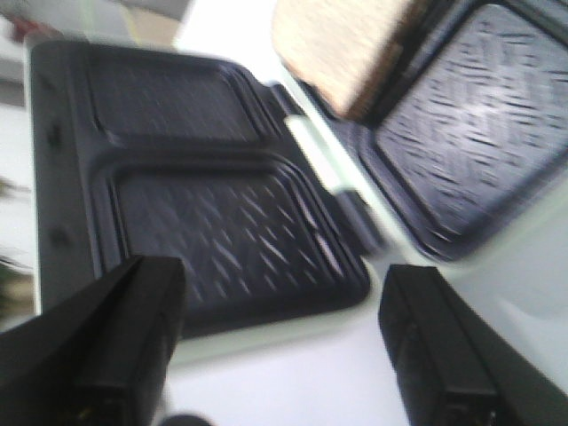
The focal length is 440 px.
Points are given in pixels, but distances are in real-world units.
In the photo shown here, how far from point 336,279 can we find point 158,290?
0.483 feet

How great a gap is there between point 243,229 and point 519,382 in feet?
0.577

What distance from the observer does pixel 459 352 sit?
8.2cm

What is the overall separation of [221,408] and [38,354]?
459 mm

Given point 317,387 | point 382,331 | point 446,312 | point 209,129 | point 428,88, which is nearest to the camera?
point 446,312

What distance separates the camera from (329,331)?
22.5 centimetres

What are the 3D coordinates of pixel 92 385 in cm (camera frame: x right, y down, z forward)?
(-3.2, 3.2, 7.3)

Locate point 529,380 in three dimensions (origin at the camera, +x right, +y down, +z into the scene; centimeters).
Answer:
(4.1, 3.1, 7.5)

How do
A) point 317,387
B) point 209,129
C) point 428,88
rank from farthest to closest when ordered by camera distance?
1. point 317,387
2. point 209,129
3. point 428,88

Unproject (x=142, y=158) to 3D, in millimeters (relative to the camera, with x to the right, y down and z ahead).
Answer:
(-80, -21, 247)

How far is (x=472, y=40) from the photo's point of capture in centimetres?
24.0

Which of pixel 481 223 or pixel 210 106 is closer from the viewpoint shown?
pixel 481 223

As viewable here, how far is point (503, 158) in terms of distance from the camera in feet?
0.725

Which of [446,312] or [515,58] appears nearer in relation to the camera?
[446,312]

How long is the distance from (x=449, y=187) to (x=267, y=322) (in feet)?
0.410

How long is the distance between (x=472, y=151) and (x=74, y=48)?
0.845 ft

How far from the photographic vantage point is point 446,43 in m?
0.251

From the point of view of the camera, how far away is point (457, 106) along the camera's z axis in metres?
0.244

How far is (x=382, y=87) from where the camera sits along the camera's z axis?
0.283 m

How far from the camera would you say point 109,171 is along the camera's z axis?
0.754 ft

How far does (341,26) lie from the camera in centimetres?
29.4

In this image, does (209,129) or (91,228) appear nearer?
(91,228)

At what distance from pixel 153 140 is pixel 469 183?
0.589 feet
